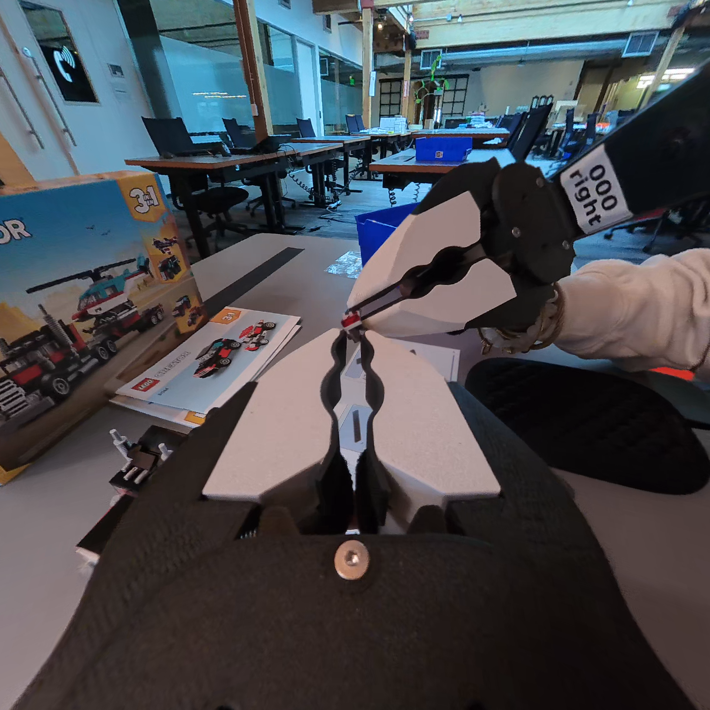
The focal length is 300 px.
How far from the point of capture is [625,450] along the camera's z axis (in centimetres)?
23.4

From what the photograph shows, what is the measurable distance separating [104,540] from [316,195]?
13.940ft

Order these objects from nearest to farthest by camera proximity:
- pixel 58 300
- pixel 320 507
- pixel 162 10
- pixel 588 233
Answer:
1. pixel 588 233
2. pixel 320 507
3. pixel 58 300
4. pixel 162 10

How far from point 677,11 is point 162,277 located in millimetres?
8462

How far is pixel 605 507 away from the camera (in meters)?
0.219

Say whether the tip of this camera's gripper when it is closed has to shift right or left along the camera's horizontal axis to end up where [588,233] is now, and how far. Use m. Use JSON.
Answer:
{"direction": "right", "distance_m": 0.138}

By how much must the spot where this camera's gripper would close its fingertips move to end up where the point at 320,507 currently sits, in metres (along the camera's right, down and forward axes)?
(-0.025, 0.122, 0.076)

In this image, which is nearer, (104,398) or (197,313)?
(104,398)

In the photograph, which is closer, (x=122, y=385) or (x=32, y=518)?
(x=32, y=518)

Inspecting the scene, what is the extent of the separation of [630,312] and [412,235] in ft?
0.757

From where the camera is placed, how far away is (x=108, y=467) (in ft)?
0.827

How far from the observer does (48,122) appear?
131.98 inches

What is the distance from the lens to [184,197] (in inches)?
86.72

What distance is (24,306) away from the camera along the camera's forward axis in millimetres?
234

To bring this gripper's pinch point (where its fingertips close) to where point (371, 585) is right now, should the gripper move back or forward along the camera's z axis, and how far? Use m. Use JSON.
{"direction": "back", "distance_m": 0.097}

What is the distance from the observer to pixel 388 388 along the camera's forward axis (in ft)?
0.302

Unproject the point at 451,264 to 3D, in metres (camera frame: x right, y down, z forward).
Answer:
(0.055, -0.052, 0.169)

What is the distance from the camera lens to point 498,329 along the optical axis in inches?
9.77

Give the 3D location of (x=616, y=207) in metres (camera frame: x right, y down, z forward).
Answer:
(0.135, -0.076, 0.153)

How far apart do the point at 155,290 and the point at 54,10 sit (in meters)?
5.605

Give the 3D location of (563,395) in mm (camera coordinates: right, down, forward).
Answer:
(198, 38, 283)

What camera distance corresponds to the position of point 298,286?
53.9 cm

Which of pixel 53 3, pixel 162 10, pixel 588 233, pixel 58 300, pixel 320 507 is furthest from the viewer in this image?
pixel 162 10

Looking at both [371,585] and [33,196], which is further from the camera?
[33,196]

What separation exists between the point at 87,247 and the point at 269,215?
3.267 m

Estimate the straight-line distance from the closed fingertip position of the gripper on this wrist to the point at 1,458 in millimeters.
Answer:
309

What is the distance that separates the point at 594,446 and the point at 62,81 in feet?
18.811
